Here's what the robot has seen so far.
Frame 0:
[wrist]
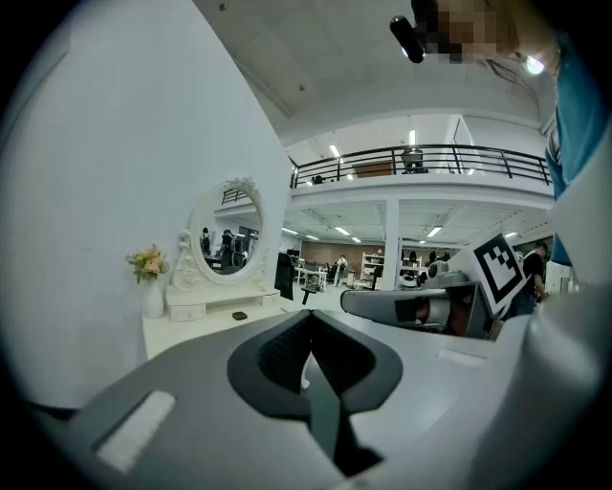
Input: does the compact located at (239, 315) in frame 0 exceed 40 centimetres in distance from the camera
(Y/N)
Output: Y.
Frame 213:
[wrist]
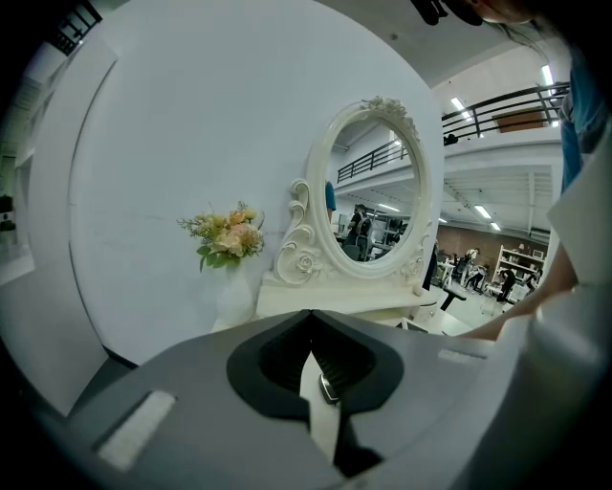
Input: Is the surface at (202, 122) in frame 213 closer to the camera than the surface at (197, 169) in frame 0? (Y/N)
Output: Y.
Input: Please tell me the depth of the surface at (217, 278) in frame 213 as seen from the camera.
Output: 40 centimetres.
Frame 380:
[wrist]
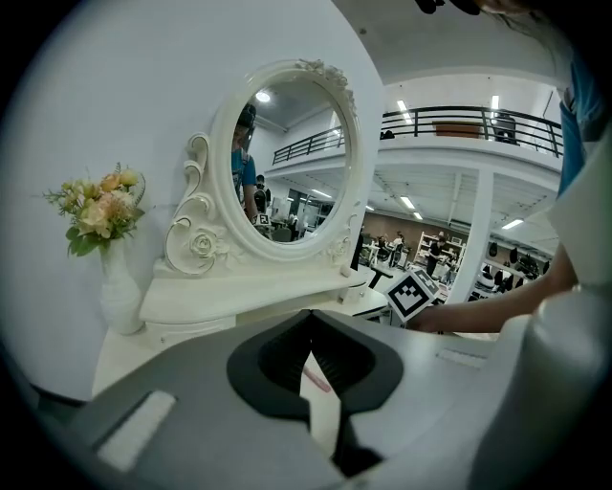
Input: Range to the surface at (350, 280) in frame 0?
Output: 592 centimetres.
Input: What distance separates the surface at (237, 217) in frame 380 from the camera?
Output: 32 centimetres.
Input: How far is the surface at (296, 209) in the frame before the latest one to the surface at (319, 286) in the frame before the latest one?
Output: 26 centimetres.
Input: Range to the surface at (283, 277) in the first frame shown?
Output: 190 centimetres.
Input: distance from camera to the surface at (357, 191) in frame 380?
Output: 58 centimetres.
